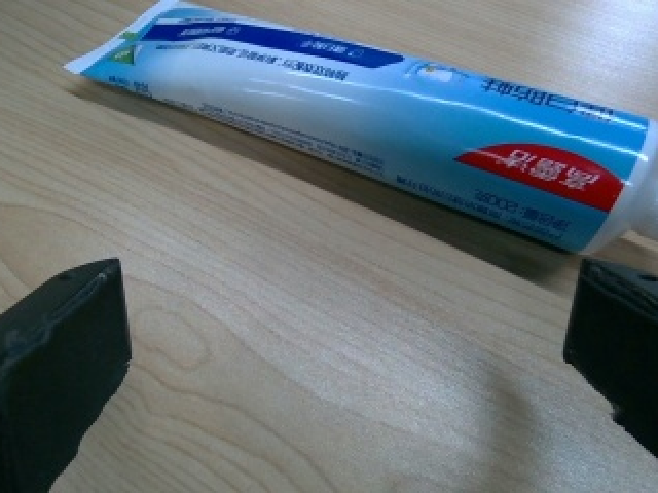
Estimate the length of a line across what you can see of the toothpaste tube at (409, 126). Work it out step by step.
Actual span ≈ 3.5 cm
Opposite edges: (394, 183), (428, 62)
Span in pixels = √((428 - 394)² + (183 - 62)²) = 126 px
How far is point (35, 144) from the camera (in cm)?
16.2
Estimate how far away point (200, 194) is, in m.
0.147
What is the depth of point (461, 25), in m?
0.193
